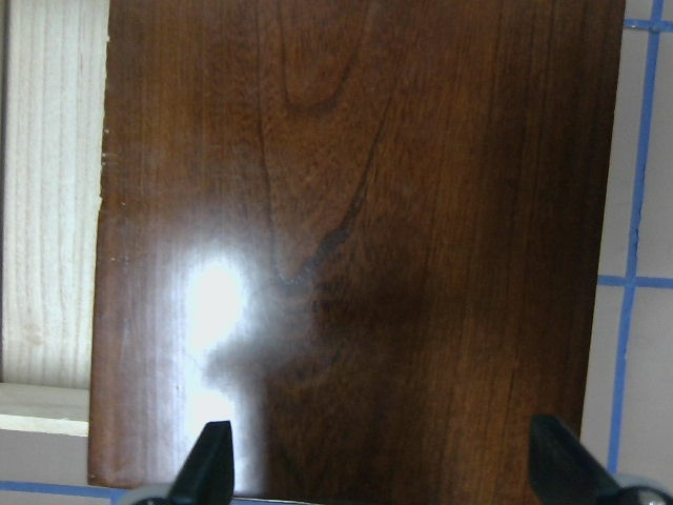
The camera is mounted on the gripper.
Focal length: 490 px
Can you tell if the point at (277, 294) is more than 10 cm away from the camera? yep
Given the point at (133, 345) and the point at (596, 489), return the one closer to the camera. the point at (596, 489)
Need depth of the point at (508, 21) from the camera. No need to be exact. roughly 18 cm
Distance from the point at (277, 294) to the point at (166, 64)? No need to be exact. roughly 10 cm
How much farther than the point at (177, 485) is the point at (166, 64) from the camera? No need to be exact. roughly 8 cm
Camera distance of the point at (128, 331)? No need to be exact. roughly 20 cm
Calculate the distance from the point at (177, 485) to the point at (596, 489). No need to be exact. roughly 10 cm
